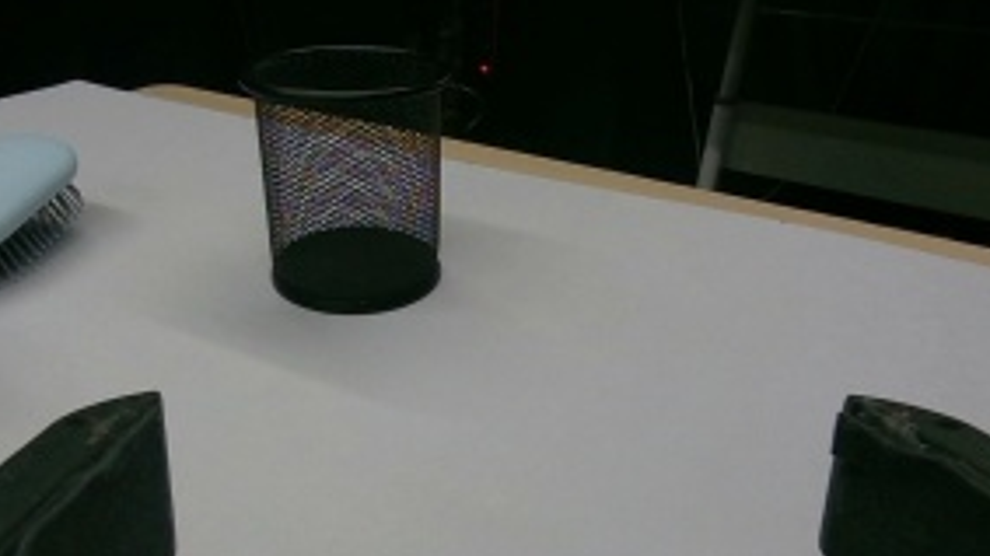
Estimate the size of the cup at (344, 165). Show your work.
Actual size ≈ 12.1 cm
Opposite edges: (344, 47), (344, 312)
Apparent size = 312 − 47 = 265 px
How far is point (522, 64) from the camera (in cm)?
186.1
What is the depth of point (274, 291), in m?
0.362
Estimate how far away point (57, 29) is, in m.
1.313
